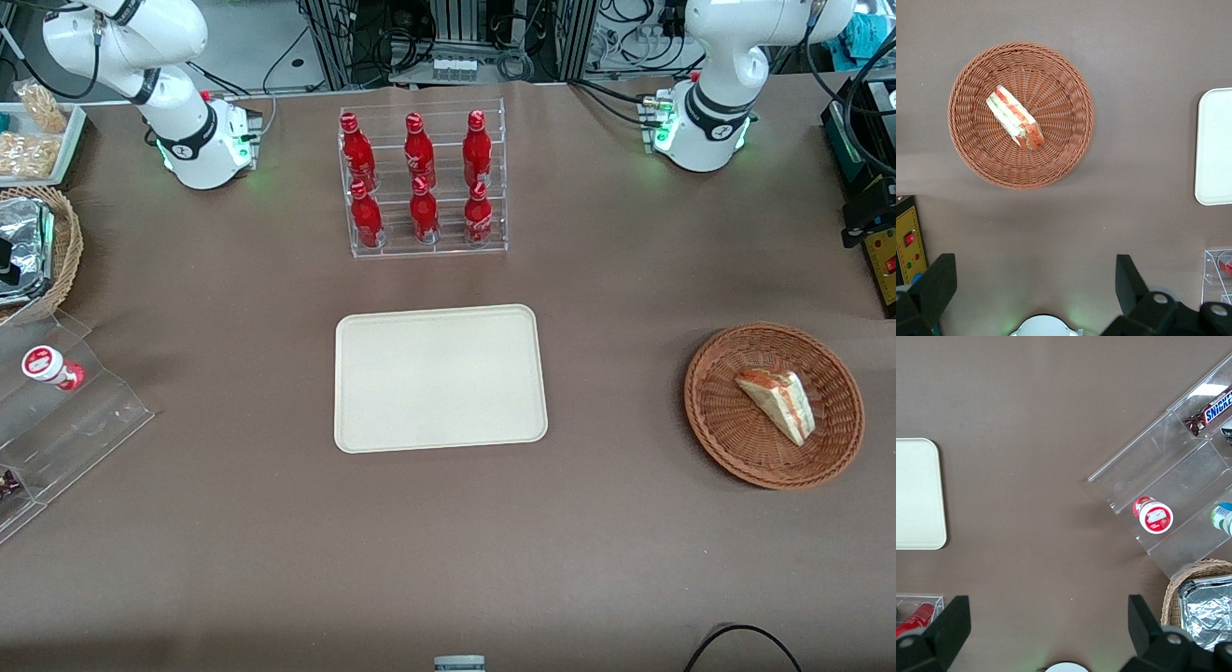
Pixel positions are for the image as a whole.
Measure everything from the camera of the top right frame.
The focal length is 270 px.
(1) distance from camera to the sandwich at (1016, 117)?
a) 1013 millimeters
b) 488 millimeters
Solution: b
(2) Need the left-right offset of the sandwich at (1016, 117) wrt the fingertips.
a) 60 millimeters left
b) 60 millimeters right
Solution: a
